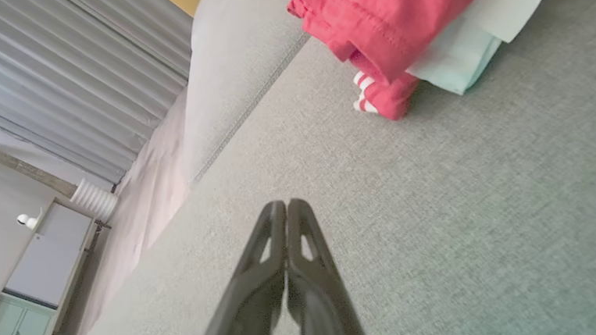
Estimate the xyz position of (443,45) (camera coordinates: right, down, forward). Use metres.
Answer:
(0.071, -0.059, 0.191)

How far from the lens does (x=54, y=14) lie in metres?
3.310

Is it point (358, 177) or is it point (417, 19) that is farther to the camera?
point (358, 177)

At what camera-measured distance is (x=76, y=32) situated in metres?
3.417

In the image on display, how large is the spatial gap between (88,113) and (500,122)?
427.4cm

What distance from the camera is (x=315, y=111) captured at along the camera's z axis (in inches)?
11.84

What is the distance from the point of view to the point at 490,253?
0.149 metres

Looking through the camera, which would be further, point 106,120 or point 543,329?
point 106,120

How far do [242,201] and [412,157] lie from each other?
0.528ft

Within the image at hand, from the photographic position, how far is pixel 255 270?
0.078m

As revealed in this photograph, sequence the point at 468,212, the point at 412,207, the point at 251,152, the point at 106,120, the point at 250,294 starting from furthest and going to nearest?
the point at 106,120 → the point at 251,152 → the point at 412,207 → the point at 468,212 → the point at 250,294

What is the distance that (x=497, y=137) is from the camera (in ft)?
0.557

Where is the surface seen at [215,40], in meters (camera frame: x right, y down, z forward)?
(-0.222, -0.339, 1.030)

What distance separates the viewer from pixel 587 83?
15.3cm

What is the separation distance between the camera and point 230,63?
2.426 feet

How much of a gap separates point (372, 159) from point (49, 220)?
3.168 metres

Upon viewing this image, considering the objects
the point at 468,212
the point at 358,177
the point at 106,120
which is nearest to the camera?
the point at 468,212

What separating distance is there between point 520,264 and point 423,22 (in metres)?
0.111

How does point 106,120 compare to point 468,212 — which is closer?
point 468,212

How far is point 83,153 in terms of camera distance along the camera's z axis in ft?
13.067

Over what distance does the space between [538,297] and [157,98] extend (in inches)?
161.66

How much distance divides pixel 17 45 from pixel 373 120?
164.90 inches

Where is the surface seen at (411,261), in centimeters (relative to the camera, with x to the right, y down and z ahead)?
(5.0, 4.2, 17.1)
